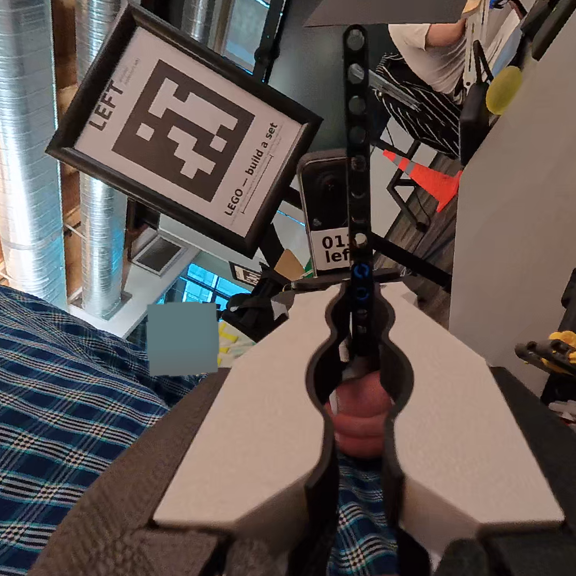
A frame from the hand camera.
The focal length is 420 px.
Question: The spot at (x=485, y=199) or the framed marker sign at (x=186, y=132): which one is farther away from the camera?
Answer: the framed marker sign at (x=186, y=132)

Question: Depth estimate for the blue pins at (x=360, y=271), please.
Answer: 14.4 cm

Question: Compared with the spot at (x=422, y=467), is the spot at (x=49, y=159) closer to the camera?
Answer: no

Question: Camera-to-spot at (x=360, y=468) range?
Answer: 25.8 cm

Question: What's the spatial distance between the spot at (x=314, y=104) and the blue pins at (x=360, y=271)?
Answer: 392.9 cm

